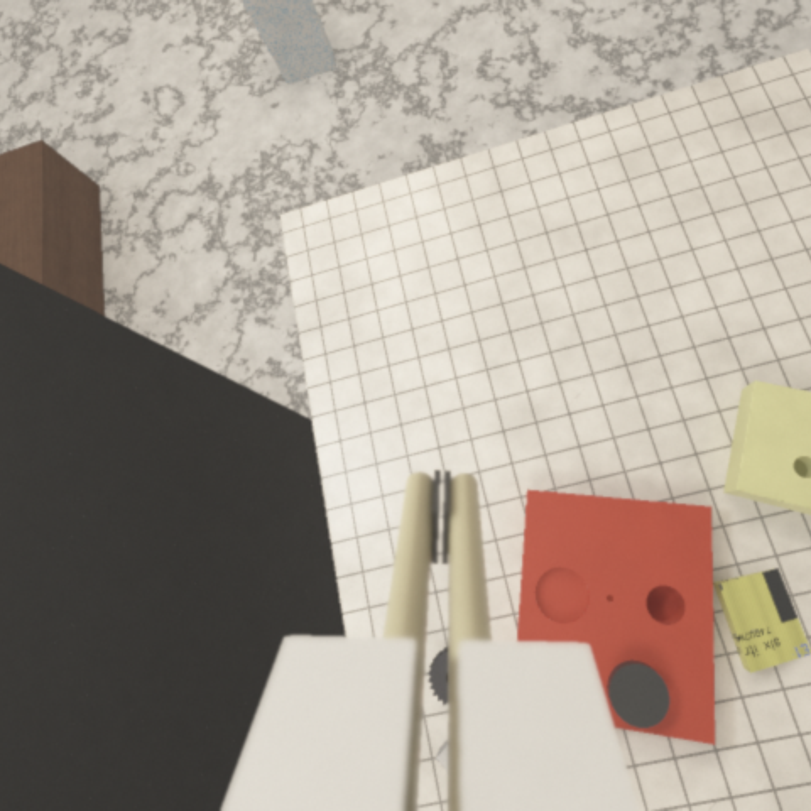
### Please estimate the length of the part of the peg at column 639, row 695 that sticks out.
~11mm

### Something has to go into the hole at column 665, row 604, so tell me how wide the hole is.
~28mm

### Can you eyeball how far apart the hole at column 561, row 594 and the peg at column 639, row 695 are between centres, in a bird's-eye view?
~81mm

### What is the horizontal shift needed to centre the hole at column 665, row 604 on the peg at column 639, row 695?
~64mm

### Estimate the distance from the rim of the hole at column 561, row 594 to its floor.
~5mm

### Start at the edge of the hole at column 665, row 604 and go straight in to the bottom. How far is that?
~18mm

